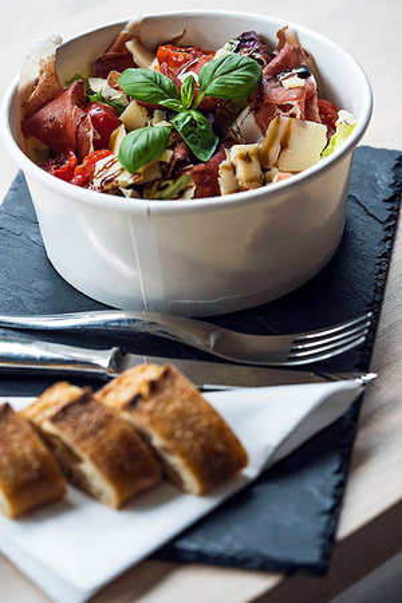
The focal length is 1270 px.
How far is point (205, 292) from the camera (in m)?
0.539
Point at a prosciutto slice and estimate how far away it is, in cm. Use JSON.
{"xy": [284, 95], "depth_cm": 55.5}
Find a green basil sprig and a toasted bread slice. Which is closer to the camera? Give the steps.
Green basil sprig: pixel (184, 105), depth ≈ 54.9 cm
Toasted bread slice: pixel (177, 425), depth ≈ 45.5 cm
Compare the depths: 45.5 < 54.9
Closer: toasted bread slice
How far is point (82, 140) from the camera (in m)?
0.569
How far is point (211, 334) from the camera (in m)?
0.519
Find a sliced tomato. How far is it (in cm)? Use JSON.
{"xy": [181, 55], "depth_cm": 59.8}
